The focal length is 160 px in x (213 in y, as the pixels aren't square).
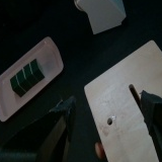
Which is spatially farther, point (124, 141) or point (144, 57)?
point (144, 57)

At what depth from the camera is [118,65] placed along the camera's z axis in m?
0.294

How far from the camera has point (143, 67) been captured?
274 mm

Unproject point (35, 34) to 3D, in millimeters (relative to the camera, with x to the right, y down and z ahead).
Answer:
(-168, -130, 625)

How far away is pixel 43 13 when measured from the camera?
2.235 ft

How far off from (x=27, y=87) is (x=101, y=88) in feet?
0.908

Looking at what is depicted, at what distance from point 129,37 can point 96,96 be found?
228 millimetres

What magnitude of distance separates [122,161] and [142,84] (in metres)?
0.102

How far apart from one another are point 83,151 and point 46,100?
16.5cm

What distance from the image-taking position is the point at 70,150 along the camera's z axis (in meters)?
0.365

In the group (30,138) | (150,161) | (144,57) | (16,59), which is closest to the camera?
(30,138)

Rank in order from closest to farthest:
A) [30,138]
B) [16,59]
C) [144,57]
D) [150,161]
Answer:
[30,138] → [150,161] → [144,57] → [16,59]

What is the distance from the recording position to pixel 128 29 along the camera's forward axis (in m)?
0.462

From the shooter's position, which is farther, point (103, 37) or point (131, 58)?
point (103, 37)

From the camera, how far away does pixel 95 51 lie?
472mm

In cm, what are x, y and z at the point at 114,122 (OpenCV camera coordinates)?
(5.4, 4.9, 24.9)

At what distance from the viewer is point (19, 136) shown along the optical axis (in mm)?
89

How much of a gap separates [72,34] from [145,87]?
0.345 meters

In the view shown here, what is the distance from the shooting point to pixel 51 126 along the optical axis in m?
0.096

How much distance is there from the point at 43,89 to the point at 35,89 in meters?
0.021

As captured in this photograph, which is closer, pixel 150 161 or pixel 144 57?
pixel 150 161

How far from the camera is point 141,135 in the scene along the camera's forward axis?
0.225 meters

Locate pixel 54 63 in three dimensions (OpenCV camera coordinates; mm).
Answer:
(-82, -41, 510)
